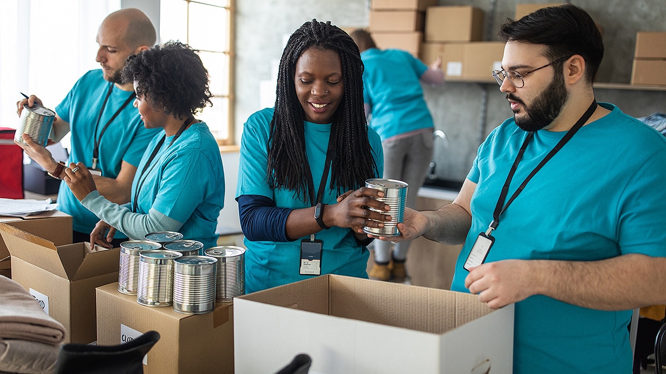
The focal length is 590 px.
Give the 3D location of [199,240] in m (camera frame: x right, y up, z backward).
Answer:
(-0.41, -0.17, -1.80)

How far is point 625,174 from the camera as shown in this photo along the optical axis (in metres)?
1.19

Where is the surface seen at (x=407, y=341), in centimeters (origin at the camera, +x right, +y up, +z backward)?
(11, -24, -90)

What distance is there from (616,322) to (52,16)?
4.00 meters

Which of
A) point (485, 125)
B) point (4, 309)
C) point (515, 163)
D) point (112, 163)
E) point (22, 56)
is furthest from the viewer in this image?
point (485, 125)

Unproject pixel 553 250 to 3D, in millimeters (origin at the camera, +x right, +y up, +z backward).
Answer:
(468, -135, -1242)

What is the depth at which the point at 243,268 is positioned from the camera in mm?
1349

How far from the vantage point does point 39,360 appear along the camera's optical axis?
1084 mm

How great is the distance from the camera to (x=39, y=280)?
1593mm

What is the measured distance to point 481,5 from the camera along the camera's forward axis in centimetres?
500

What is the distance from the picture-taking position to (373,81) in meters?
4.20

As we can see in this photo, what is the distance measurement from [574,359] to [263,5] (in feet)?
19.1

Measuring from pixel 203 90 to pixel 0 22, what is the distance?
2522 millimetres

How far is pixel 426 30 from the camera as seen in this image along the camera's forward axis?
4.93 meters

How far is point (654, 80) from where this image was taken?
4.03 m

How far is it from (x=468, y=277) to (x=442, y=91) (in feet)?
14.1

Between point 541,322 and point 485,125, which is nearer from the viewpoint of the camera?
point 541,322

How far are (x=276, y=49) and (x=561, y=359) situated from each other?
18.2 feet

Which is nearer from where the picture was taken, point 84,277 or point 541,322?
point 541,322

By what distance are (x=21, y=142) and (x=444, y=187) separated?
354cm

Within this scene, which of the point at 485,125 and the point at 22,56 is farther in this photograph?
the point at 485,125

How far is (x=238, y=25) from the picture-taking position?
6.61m

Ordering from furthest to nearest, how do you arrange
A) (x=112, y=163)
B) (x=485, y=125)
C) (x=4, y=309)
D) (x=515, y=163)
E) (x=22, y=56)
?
1. (x=485, y=125)
2. (x=22, y=56)
3. (x=112, y=163)
4. (x=515, y=163)
5. (x=4, y=309)
